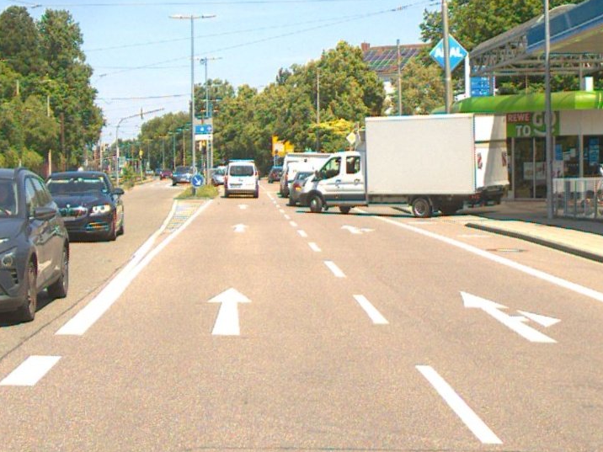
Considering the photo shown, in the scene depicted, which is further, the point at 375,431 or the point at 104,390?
the point at 104,390

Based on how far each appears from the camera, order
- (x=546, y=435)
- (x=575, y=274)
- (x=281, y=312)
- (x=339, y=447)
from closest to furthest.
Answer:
(x=339, y=447)
(x=546, y=435)
(x=281, y=312)
(x=575, y=274)

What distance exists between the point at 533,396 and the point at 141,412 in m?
2.75

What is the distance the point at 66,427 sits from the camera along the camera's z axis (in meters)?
7.99

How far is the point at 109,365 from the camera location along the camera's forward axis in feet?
34.1

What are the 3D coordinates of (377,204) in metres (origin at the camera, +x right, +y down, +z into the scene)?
(2.66, -0.69, 47.63)

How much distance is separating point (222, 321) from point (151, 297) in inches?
98.9

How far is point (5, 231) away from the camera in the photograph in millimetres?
13452

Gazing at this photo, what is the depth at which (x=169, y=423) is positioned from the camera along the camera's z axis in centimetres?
818

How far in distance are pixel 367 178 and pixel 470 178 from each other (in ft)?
13.7

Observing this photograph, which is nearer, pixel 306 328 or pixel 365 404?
pixel 365 404

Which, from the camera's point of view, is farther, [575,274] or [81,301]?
[575,274]

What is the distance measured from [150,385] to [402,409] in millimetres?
1836

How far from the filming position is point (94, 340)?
39.0 feet

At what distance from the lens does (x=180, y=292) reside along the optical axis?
54.6ft

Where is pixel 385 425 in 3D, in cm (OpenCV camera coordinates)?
(50, 113, 815)

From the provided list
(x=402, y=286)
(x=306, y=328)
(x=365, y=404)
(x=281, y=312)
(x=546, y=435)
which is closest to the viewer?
(x=546, y=435)

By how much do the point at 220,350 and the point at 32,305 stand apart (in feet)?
8.87

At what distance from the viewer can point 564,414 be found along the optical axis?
8808 millimetres

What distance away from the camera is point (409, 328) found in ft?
42.9

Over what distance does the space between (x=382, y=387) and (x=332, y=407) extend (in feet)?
2.78

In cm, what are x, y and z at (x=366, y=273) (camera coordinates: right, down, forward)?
(95, 65, 2002)

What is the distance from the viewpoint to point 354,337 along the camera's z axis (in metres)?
12.4
